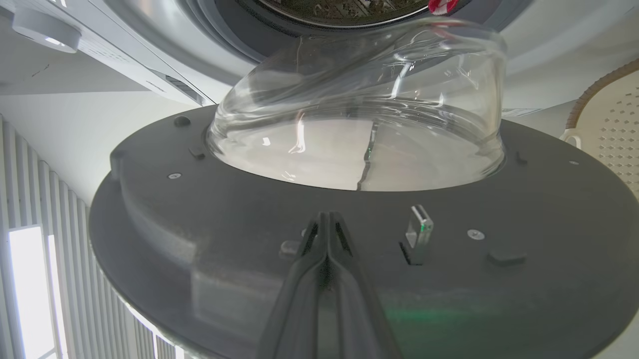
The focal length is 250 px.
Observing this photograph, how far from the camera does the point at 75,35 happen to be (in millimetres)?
239

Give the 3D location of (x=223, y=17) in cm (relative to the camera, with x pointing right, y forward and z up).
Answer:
(-9.5, 24.1, 18.1)

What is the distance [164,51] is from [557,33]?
41.7cm

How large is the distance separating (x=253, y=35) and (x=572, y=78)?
394 mm

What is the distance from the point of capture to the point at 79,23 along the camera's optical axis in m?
0.217

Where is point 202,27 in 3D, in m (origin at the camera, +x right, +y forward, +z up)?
(-0.119, 0.247, 0.176)

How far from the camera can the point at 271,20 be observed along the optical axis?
303 millimetres

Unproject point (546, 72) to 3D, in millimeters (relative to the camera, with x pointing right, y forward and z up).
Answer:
(286, 292, 158)

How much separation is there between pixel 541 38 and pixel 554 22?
26 millimetres

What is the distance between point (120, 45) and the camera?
0.260 metres

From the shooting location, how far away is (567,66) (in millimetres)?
273

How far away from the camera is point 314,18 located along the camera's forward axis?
336mm

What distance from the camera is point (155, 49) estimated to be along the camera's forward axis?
0.265m

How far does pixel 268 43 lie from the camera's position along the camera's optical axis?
11.91 inches

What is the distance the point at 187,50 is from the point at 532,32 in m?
0.371

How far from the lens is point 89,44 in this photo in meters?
0.262
